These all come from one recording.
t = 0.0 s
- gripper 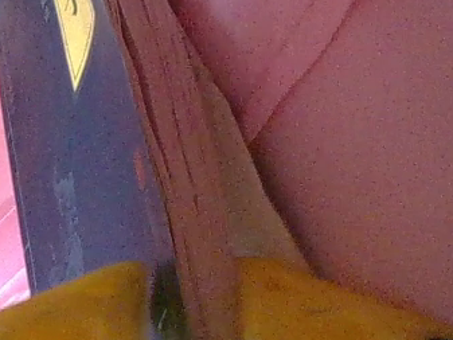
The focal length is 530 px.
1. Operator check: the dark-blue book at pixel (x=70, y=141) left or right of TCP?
Left.
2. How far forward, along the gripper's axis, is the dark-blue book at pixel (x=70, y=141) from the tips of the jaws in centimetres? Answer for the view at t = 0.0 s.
About 4.8 centimeters.
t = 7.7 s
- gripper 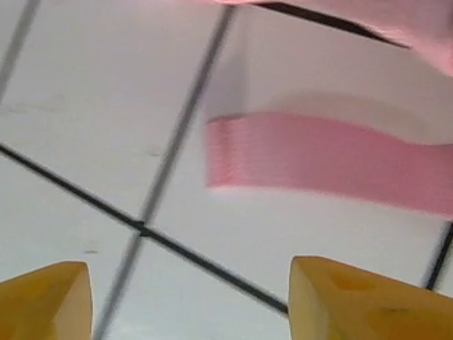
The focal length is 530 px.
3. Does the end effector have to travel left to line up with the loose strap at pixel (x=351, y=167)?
No.
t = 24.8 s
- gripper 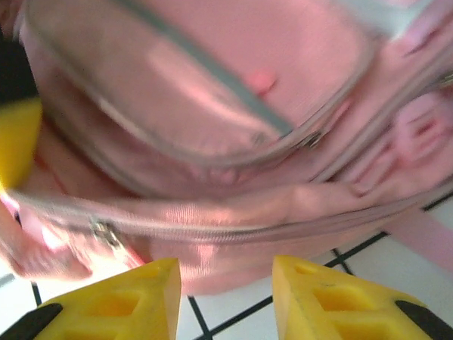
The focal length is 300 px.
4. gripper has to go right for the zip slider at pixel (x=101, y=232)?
No.
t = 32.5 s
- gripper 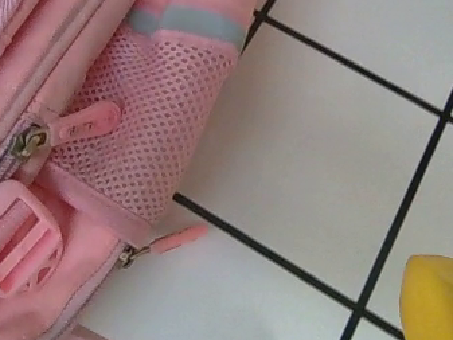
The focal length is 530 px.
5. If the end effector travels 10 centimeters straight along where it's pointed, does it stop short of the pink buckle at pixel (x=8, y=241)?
No.
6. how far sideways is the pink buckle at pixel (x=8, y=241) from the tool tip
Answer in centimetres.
Left by 5.8 centimeters.
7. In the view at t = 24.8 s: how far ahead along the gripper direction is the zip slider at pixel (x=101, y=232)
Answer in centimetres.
About 3.7 centimeters.
